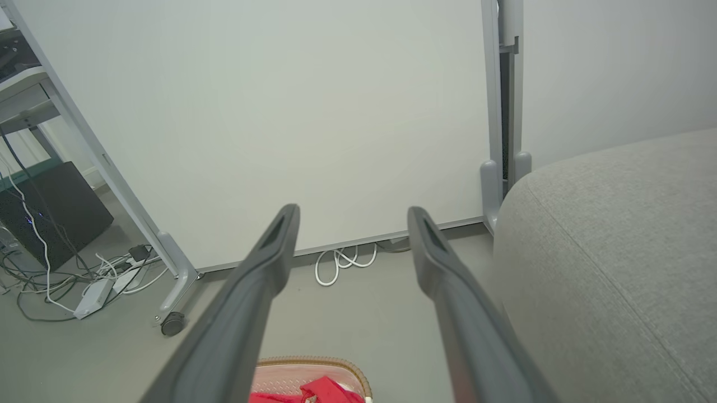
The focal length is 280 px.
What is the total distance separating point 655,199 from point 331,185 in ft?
1.928

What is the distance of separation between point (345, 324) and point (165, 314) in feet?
1.751

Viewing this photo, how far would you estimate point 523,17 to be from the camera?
52.0cm

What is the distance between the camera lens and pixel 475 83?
58.1cm

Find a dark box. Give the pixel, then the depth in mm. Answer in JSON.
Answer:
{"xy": [50, 212], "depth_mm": 1290}

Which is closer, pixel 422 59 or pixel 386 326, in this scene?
pixel 422 59

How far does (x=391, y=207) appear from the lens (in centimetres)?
74.3

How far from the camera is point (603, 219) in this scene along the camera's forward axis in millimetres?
274

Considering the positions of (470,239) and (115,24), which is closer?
(115,24)

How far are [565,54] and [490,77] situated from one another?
0.157 metres

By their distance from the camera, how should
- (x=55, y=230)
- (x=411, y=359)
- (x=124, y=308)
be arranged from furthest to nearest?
(x=55, y=230) > (x=124, y=308) > (x=411, y=359)

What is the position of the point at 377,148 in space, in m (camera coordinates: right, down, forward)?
(0.050, -0.124, 0.661)

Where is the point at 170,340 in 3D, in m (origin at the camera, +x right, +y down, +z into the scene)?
(-0.528, 0.400, 0.758)

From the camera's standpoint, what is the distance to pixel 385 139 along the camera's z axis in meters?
0.650

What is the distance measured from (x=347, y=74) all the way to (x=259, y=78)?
0.193 m

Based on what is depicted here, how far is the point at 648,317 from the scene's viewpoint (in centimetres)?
19.3

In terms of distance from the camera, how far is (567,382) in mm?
261

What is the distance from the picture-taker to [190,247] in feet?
2.787
